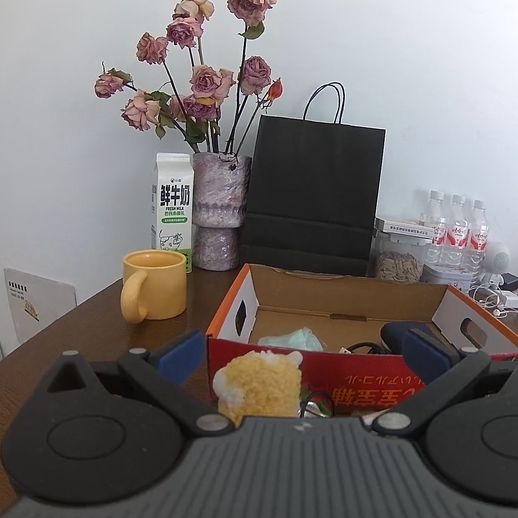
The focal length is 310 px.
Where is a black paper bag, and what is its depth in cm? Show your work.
Position in the image: (314, 194)
Edge pixels: (251, 168), (378, 184)
Size in pixels = √((378 − 251)² + (184 − 168)²) = 128 px
Real size ≈ 24.9 cm
Depth = focal length × real size ÷ size in pixels = 310 × 24.9 ÷ 128 = 60.3 cm
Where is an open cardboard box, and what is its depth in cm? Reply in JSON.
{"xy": [347, 298], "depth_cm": 46.9}
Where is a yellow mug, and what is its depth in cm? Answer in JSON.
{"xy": [154, 283], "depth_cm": 37.0}
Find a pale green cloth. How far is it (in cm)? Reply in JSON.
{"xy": [298, 337], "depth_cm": 27.8}
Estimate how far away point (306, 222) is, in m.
0.605
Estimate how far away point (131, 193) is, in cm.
69.7
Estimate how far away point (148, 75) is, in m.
0.626
